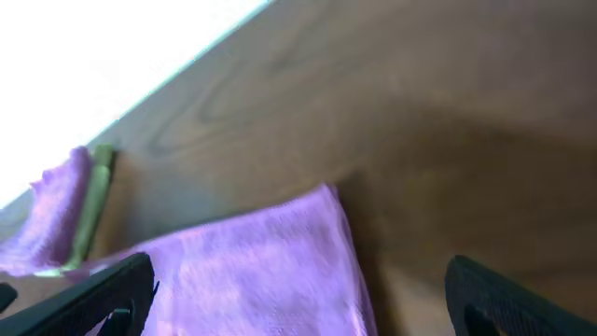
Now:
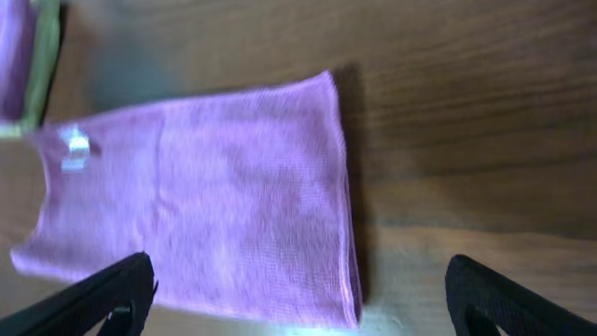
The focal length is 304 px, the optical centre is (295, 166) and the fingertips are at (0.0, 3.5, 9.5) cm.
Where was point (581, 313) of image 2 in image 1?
out of view
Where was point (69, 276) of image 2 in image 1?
out of view
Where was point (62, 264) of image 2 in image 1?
out of view
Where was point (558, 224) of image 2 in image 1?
out of view
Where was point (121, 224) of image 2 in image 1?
out of view
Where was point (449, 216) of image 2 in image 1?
out of view
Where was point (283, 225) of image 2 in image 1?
out of view
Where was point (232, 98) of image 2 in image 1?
[241, 221]
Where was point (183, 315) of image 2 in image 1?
out of view
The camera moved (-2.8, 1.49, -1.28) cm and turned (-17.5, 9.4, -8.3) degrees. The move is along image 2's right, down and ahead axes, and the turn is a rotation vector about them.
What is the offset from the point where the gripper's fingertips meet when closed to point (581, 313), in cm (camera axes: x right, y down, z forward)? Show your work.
In image 1: out of view, so can't triangulate
Depth ≈ 12.8 cm
Right of the camera = (x - centre x) · depth / focal length = (581 - 295) · 12.8 / 304 = 12.0 cm
Down from the camera = (y - centre y) · depth / focal length = (313 - 166) · 12.8 / 304 = 6.2 cm
Offset = (right, down, depth) - fingertips = (12.0, 6.2, 12.8) - (0.0, 3.5, 9.5) = (12.0, 2.7, 3.3) cm
Between the fingers? no
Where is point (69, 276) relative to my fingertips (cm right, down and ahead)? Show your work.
In image 1: out of view, so can't triangulate
Depth ≈ 25.7 cm
Right of the camera ≈ -19.4 cm
Down from the camera ≈ 9.4 cm
Offset = (right, down, depth) - fingertips = (-19.4, 9.4, 25.7) - (0.0, 3.5, 9.5) = (-19.4, 5.9, 16.2) cm
Between the fingers? no
